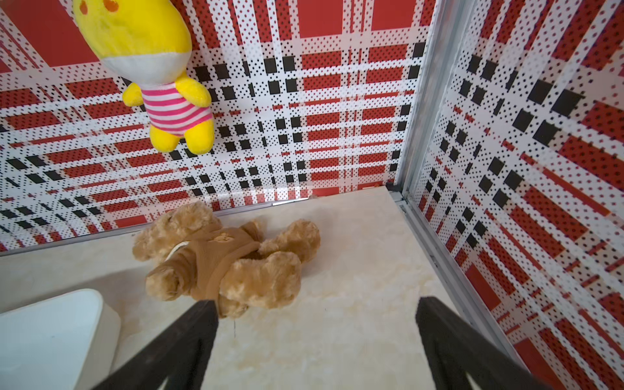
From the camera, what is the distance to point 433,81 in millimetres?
377

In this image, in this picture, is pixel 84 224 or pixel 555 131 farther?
pixel 84 224

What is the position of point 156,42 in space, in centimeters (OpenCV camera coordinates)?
(-16.9, -15.1, 23.4)

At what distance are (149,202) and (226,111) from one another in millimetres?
295

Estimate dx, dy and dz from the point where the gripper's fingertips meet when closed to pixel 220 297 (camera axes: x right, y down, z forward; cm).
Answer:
(-12.5, 8.1, 19.9)

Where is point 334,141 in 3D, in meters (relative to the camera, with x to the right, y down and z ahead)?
(0.046, -0.103, 0.472)

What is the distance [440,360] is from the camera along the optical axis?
0.08m

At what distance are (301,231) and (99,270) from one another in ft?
1.39

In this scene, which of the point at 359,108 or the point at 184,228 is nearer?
the point at 184,228

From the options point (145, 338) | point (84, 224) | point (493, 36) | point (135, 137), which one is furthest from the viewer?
point (84, 224)

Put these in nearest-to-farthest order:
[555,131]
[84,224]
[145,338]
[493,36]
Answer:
1. [555,131]
2. [493,36]
3. [145,338]
4. [84,224]

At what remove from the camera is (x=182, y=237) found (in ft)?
1.17

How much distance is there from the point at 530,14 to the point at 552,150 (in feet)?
0.48

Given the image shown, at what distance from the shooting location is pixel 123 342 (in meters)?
0.34

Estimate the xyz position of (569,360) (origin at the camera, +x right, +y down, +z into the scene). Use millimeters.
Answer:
(315, 194, 268)

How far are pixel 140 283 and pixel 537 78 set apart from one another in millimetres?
665

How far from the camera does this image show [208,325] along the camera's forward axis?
0.308 feet

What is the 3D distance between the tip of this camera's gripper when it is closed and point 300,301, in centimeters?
29.9

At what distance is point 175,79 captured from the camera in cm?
27.8

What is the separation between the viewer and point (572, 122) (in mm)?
227

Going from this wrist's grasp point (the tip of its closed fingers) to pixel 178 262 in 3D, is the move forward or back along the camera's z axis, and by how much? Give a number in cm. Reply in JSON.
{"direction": "forward", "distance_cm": 20.2}

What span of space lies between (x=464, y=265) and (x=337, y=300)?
0.820ft

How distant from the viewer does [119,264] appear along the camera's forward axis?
444mm

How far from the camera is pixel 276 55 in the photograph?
1.152ft

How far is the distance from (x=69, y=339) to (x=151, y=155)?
304 millimetres

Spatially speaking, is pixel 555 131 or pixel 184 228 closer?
pixel 555 131

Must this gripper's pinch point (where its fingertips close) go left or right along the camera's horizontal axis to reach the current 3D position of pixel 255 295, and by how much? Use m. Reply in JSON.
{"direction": "left", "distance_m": 0.071}
